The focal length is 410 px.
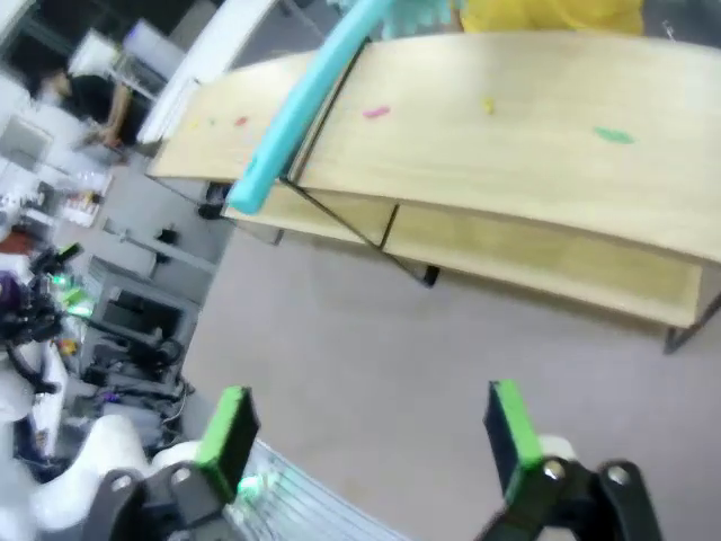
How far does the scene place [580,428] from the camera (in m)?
0.475

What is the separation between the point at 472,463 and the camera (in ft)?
1.783

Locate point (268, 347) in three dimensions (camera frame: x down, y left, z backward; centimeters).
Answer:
(14.5, 19.2, -83.5)

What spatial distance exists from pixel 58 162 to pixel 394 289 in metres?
5.306

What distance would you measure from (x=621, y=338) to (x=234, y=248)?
0.869 m

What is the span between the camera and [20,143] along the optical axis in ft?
11.579

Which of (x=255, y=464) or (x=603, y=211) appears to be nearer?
(x=603, y=211)

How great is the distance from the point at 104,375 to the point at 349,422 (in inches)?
75.30

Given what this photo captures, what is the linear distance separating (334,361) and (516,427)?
0.650 meters

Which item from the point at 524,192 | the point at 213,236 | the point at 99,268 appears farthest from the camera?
the point at 213,236

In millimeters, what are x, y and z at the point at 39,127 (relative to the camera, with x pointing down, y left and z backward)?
(-1859, 3956, -3671)

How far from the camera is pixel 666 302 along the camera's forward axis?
1.085 ft

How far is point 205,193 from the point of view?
106.99 inches

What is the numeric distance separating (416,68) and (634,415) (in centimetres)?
50.6

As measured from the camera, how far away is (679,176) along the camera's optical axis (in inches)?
8.20

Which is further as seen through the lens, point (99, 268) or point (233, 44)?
point (99, 268)

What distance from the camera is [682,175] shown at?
0.680 ft

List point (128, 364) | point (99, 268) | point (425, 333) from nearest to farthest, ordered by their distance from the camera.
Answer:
point (425, 333) < point (99, 268) < point (128, 364)

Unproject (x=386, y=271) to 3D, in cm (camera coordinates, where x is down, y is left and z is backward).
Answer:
(-1.3, -4.8, -73.1)

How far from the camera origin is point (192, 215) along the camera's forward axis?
2.754 meters

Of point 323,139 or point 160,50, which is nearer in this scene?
point 323,139

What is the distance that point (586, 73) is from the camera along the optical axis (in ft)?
0.881

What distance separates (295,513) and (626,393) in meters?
0.748
